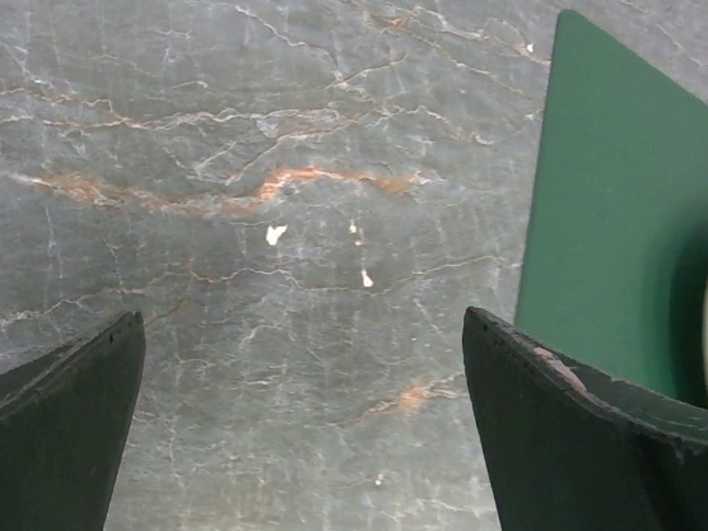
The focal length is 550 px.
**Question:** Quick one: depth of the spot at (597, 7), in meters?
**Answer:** Approx. 0.372 meters.

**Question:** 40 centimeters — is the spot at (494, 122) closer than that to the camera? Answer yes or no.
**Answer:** Yes.

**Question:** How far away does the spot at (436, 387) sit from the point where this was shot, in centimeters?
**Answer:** Approx. 26.1 centimeters.

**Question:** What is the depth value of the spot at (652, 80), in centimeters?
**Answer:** Approx. 38.8 centimeters.

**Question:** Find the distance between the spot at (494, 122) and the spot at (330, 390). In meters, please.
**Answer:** Approx. 0.173 meters.

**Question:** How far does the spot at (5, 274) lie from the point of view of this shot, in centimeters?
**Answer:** Approx. 18.0 centimeters.

